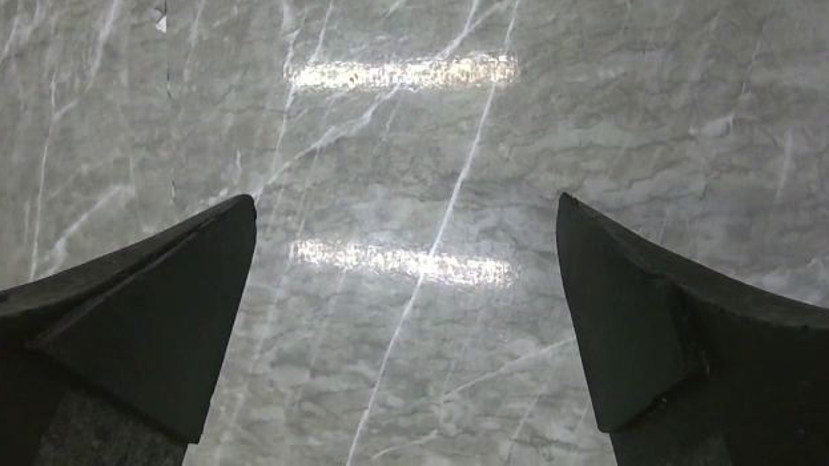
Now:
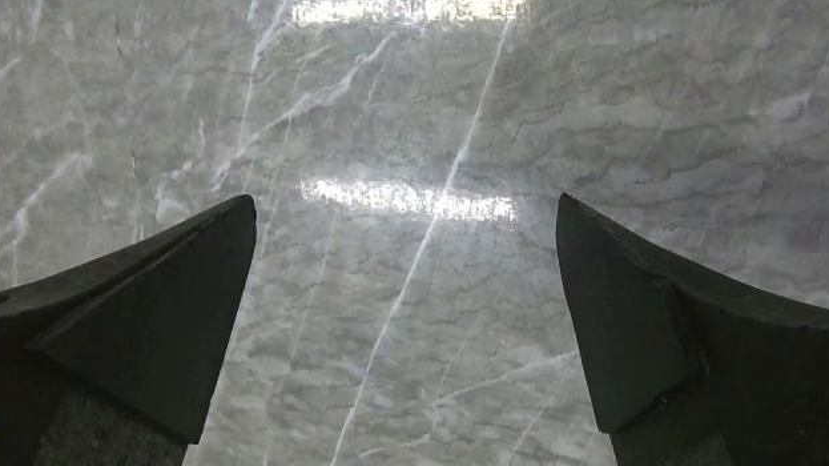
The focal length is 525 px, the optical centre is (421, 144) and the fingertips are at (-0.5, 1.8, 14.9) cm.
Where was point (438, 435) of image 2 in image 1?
[445, 430]
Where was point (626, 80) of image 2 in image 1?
[594, 109]
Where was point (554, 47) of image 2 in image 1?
[537, 84]
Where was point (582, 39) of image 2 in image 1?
[559, 77]
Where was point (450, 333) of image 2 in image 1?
[455, 332]
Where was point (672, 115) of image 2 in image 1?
[631, 135]
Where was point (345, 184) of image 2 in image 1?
[364, 203]
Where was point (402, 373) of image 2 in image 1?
[412, 372]
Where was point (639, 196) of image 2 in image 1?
[609, 202]
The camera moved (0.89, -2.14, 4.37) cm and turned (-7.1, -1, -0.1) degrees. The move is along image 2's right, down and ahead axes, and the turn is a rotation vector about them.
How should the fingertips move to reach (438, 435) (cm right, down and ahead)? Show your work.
Same point in image 1: (445, 430)
Lens distortion: small
Without the rotation = (445, 430) rotated by (7.1, 1, 0.1) degrees = (452, 351)
Parallax in y = 351 - 435 = -84 px
Pixels from centre = 351 - 144 = 207 px
Depth = (focal length * move down - pixels from centre * move ahead) / parallax = (525 * (-2.14) - 207 * 4.37) / (-84) = (-1123.5 - 904.59) / (-84) = -2028.09 / (-84) = 24.1 cm
Right of the camera = (x - centre x) * depth / focal length = (438 - 421) * 24.1 / 525 = 0.8 cm
Down from the camera = (y - centre y) * depth / focal length = (435 - 144) * 24.1 / 525 = 13.4 cm
Offset = (right, down, depth) - fingertips = (0.8, 13.4, 24.1) - (-0.5, 1.8, 14.9) = (1.3, 11.6, 9.2) cm
Between the fingers? no
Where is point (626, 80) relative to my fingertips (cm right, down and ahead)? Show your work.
Same point in image 1: (594, 109)
Lens distortion: small
Without the rotation = (594, 109) rotated by (7.1, 1, 0.1) degrees = (607, 43)
Parallax in y = 43 - 80 = -37 px
Pixels from centre = 43 - 144 = -101 px
Depth = (focal length * move down - pixels from centre * move ahead) / parallax = (525 * (-2.14) - (-101) * 4.37) / (-37) = (-1123.5 - (-441.37)) / (-37) = -682.13 / (-37) = 18.4 cm
Right of the camera = (x - centre x) * depth / focal length = (626 - 421) * 18.4 / 525 = 7.2 cm
Down from the camera = (y - centre y) * depth / focal length = (80 - 144) * 18.4 / 525 = -2.2 cm
Offset = (right, down, depth) - fingertips = (7.2, -2.2, 18.4) - (-0.5, 1.8, 14.9) = (7.7, -4.0, 3.5) cm
Between the fingers? no
